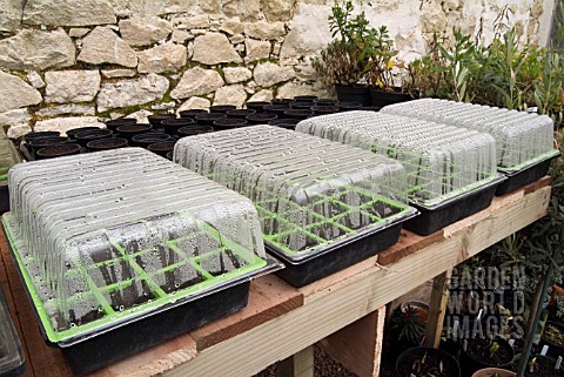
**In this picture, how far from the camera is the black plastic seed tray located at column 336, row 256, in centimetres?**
84.8 cm, roughly.

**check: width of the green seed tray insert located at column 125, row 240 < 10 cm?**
No

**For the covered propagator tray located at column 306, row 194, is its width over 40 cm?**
No

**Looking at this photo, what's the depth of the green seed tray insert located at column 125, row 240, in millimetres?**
Roughly 718 mm.

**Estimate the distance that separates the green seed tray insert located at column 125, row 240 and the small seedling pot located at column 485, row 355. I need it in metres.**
Close to 1.043 m.

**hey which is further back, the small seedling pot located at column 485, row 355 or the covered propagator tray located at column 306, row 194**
The more distant is the small seedling pot.

